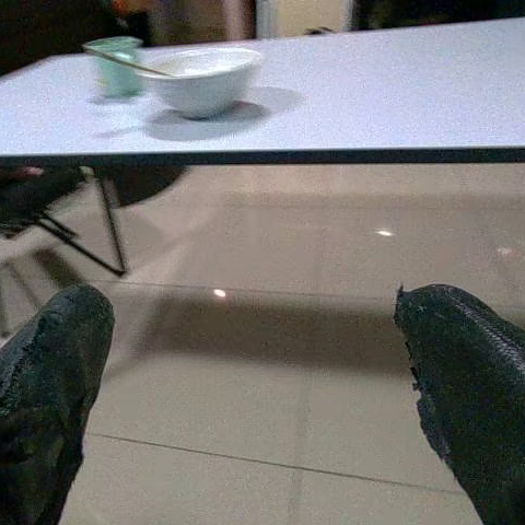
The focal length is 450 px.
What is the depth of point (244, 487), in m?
0.840
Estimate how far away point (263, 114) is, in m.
0.529
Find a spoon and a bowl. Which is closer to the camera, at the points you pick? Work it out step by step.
Spoon: at (114, 57), depth ~ 60.5 cm
Bowl: at (211, 77), depth ~ 48.3 cm
Depths: 48.3 < 60.5
Answer: bowl
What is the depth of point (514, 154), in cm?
38.4
